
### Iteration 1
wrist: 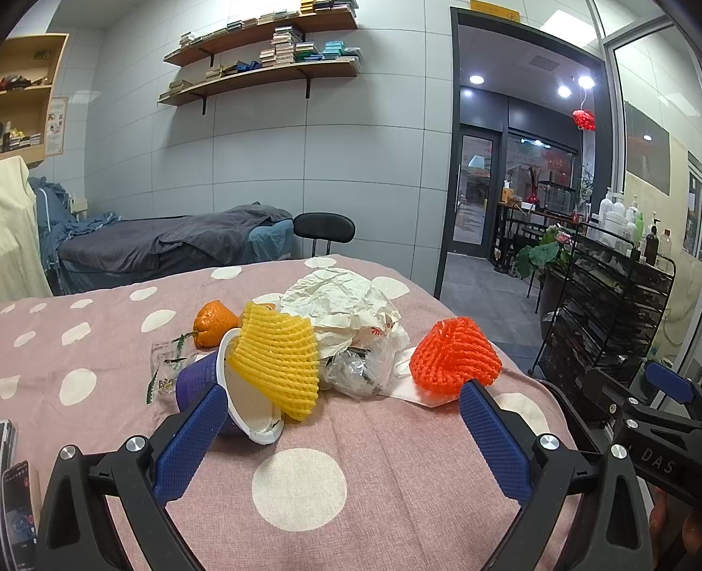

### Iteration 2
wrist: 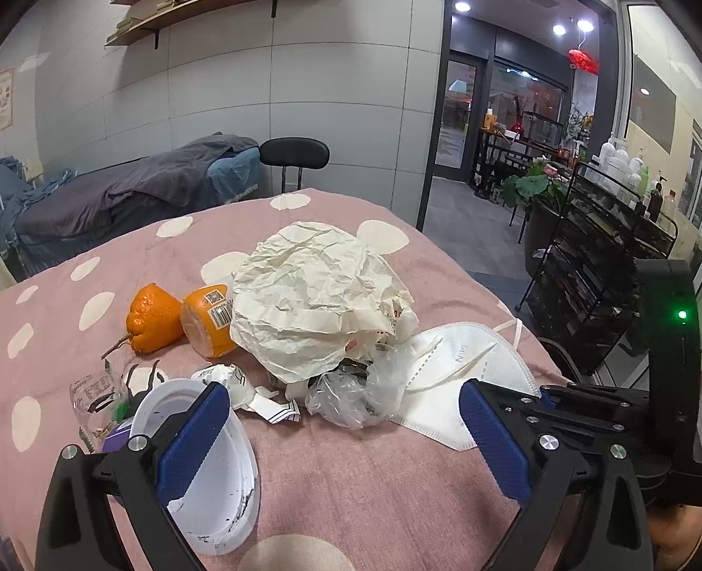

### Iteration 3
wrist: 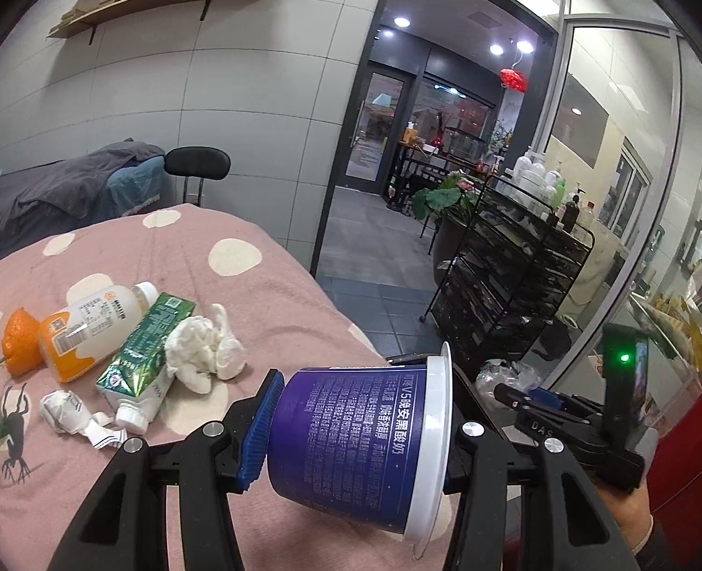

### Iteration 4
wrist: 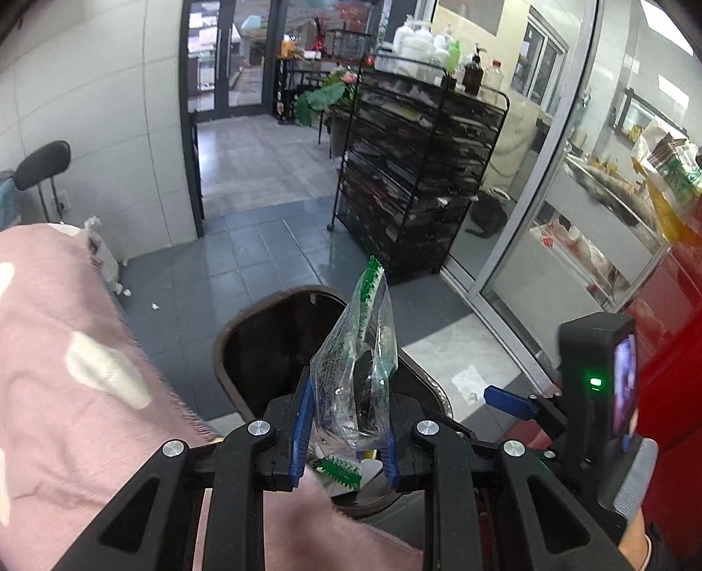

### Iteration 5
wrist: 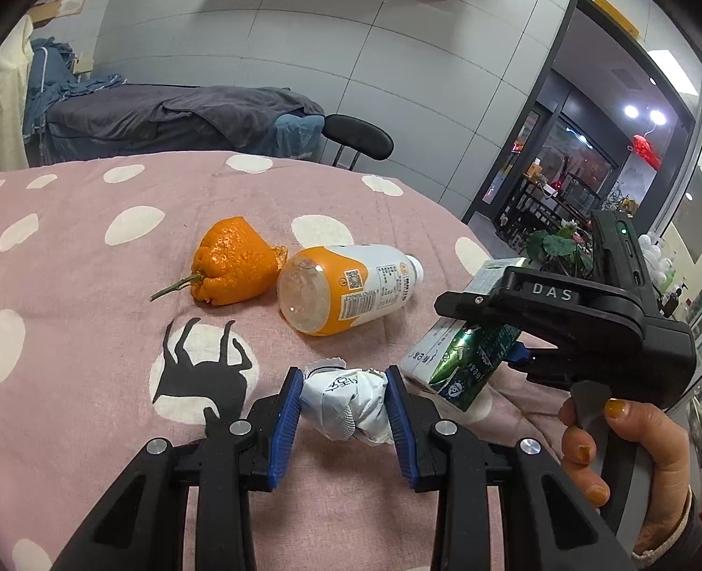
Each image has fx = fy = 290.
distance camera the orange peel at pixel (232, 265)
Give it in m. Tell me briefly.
I'd say 0.18 m.
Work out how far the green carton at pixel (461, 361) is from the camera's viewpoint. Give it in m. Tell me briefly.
Its depth is about 0.16 m.
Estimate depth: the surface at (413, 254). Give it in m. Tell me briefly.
0.32 m or so.
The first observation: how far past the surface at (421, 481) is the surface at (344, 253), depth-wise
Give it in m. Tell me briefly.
Around 1.36 m, I think.
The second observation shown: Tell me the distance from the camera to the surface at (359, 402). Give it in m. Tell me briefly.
Somewhere near 0.17 m.
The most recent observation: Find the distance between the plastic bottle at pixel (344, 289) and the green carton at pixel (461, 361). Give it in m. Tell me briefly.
That's roughly 0.08 m.
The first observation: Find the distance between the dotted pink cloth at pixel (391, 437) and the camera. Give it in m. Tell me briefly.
About 0.20 m from the camera.
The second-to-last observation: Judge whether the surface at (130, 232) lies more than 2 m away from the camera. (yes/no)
no
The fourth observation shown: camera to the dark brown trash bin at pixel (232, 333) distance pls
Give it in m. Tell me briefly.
It's about 0.35 m away.
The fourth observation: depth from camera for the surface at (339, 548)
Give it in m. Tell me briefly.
0.12 m.
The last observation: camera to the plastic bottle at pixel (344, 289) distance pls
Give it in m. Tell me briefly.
About 0.17 m.
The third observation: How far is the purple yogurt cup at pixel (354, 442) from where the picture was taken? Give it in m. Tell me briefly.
About 0.08 m.
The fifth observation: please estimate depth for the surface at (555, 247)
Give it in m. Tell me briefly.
I'd say 1.72 m.
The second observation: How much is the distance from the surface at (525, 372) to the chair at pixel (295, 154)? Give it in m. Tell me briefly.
Roughly 1.17 m in a straight line.
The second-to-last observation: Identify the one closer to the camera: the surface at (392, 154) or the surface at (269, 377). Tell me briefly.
The surface at (269, 377) sits closer.
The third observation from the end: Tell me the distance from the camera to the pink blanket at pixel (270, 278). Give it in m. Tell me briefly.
It's 0.31 m away.
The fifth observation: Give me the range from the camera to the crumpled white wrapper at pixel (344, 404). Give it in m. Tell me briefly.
The depth is 0.11 m.
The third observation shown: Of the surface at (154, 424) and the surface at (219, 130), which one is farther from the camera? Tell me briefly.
The surface at (219, 130), by depth.
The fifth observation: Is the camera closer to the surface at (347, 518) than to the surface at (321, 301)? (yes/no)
yes
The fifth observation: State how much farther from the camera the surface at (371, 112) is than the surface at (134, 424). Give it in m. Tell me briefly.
Roughly 1.01 m.
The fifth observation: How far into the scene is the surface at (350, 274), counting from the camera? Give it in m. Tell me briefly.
That's 0.18 m.
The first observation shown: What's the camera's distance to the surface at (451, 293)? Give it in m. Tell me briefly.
2.84 m from the camera.
